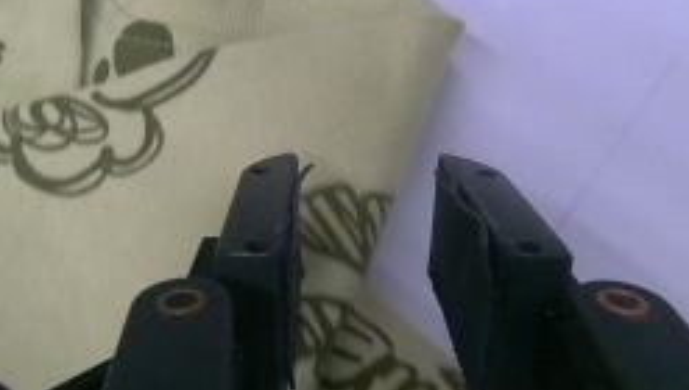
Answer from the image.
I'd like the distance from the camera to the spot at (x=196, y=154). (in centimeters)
Depth: 10.1 cm.
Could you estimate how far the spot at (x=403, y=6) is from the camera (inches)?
I'd estimate 6.1 in.
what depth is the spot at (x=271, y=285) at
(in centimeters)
Estimated at 7.0 cm.
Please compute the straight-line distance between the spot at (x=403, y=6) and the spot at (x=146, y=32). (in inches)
2.6 in or so.
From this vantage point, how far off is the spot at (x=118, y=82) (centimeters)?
I'd say 10.8 cm.
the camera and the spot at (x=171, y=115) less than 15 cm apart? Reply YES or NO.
YES
